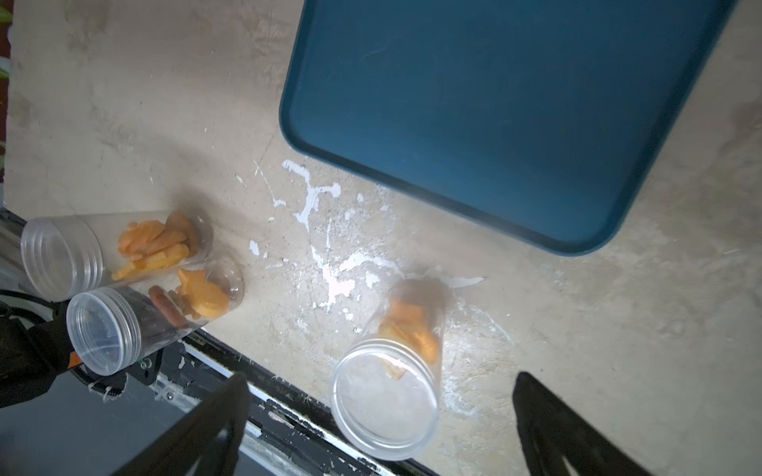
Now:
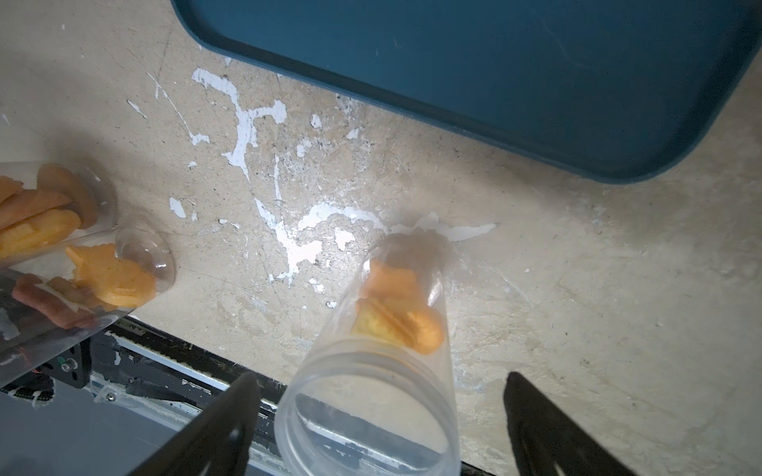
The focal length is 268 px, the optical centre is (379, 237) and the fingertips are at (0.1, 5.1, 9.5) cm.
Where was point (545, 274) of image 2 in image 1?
[521, 319]
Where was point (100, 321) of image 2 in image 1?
[189, 327]
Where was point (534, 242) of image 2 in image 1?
[512, 293]
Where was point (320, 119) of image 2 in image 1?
[363, 197]
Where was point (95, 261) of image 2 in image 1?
[195, 281]
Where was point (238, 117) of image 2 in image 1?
[308, 191]
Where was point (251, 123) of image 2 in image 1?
[316, 196]
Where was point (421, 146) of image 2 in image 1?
[431, 219]
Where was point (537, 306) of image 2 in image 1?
[517, 344]
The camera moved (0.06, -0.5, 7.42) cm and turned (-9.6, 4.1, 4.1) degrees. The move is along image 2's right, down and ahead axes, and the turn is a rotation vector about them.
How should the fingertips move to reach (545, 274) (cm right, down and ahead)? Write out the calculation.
Match in image 1: (521, 319)
Lens distortion: small
Without the rotation = (521, 319) rotated by (9.6, -4.1, -4.1) degrees = (497, 261)
Parallax in x = 497 − 545 = -48 px
Pixels from centre = 497 − 379 = 118 px
Depth = (focal length × move right − pixels from centre × move ahead) ÷ parallax = (268 × 0.06 − 118 × 7.42) ÷ (-48) = (16.08 − 875.56) ÷ (-48) = -859.48 ÷ (-48) = 17.9 cm
Right of the camera ≈ 11.1 cm
Down from the camera ≈ 2.3 cm
From the fingertips = (right, down, depth) − fingertips = (11.1, 2.3, 17.9) − (0.1, 5.1, 9.5) = (11.0, -2.8, 8.4) cm
Between the fingers? no
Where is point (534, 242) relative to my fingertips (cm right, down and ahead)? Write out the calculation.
Match in image 1: (512, 293)
Lens distortion: small
Without the rotation = (512, 293) rotated by (9.6, -4.1, -4.1) degrees = (489, 238)
Parallax in x = 489 − 534 = -45 px
Pixels from centre = 489 − 379 = 110 px
Depth = (focal length × move right − pixels from centre × move ahead) ÷ parallax = (268 × 0.06 − 110 × 7.42) ÷ (-45) = (16.08 − 816.2) ÷ (-45) = -800.12 ÷ (-45) = 17.8 cm
Right of the camera = (x − centre x) × depth ÷ focal length = (534 − 379) × 17.8 ÷ 268 = 10.3 cm
Down from the camera = (y − centre y) × depth ÷ focal length = (242 − 237) × 17.8 ÷ 268 = 0.3 cm
From the fingertips = (right, down, depth) − fingertips = (10.3, 0.3, 17.8) − (0.1, 5.1, 9.5) = (10.2, -4.8, 8.3) cm
Between the fingers? no
